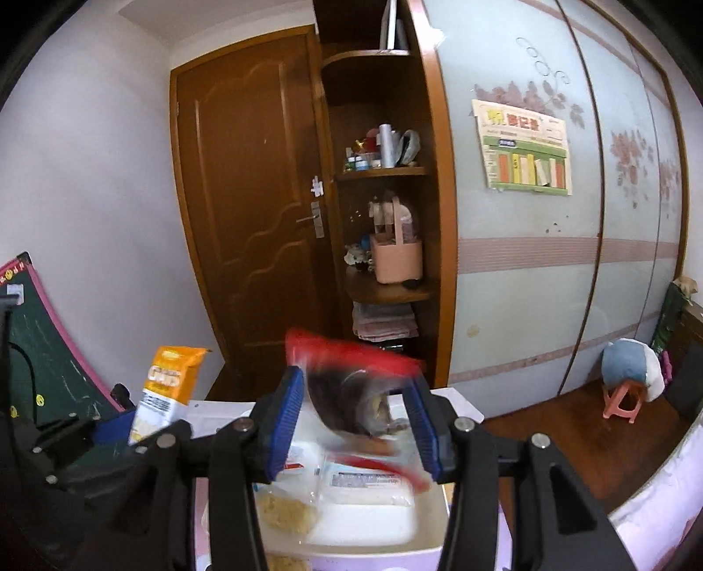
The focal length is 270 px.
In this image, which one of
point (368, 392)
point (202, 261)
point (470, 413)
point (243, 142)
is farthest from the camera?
point (202, 261)

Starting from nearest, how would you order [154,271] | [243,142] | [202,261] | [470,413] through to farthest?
[470,413], [154,271], [243,142], [202,261]

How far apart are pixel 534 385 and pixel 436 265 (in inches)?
33.81

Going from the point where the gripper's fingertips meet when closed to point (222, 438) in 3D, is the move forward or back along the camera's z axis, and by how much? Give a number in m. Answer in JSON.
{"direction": "back", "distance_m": 0.064}

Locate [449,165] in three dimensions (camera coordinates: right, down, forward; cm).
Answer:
(27.2, -38.7, 65.3)

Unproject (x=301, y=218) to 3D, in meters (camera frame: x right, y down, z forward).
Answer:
(-0.267, -0.436, 1.339)

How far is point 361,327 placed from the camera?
1184 mm

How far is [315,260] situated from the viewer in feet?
4.703

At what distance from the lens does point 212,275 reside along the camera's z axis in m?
1.456

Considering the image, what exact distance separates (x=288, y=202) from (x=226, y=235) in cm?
40.4

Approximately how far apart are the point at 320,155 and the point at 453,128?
0.760m

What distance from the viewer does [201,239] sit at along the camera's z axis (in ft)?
4.470

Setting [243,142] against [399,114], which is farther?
[243,142]

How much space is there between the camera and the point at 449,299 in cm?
82.9

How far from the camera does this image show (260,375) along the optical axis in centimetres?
164.7

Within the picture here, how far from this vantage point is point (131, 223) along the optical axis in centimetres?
86.5

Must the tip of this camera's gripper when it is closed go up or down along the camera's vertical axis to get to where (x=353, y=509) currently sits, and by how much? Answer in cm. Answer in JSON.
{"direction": "down", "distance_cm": 27.4}

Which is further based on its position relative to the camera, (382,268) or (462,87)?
(382,268)

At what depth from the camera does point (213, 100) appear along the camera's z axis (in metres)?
1.018

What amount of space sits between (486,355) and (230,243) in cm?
139.7

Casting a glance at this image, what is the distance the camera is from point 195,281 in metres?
1.430

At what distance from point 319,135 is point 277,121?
24.4cm

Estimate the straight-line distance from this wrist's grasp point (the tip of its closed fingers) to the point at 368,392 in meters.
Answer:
0.019

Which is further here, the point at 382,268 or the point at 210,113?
the point at 210,113

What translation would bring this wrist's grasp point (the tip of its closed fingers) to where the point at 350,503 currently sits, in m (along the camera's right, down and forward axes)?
(-0.005, 0.267, 0.194)

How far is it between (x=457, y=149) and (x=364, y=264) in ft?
2.161

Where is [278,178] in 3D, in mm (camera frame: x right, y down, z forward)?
(-381, -641, 1244)
